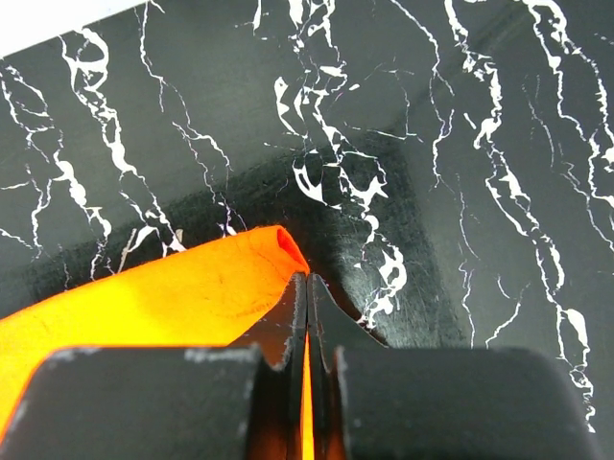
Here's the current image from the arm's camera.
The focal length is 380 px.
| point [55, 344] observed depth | 22 cm |
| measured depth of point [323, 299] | 11 cm |
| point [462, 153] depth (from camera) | 23 cm |
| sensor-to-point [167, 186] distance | 23 cm |
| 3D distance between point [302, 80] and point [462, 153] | 11 cm |
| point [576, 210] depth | 24 cm |
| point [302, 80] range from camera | 23 cm |
